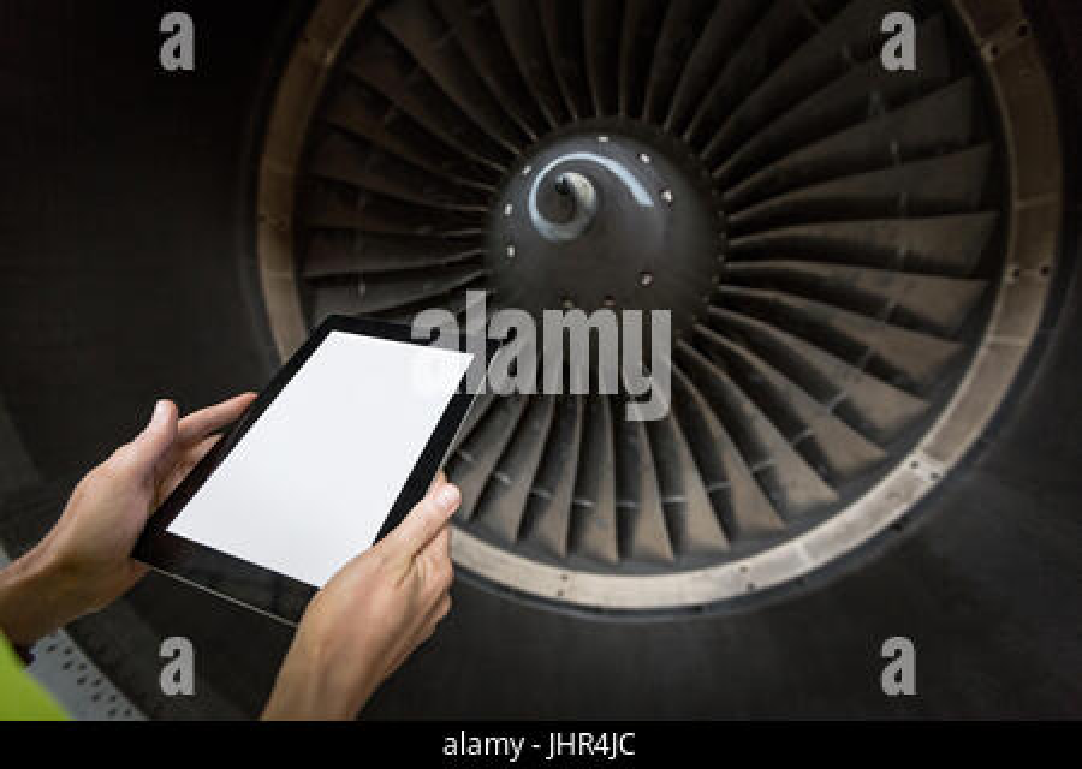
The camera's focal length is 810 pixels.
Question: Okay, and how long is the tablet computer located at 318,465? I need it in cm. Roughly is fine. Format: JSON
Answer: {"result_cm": 25}

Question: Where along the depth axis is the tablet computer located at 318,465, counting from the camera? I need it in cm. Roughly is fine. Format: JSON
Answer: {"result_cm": 56}

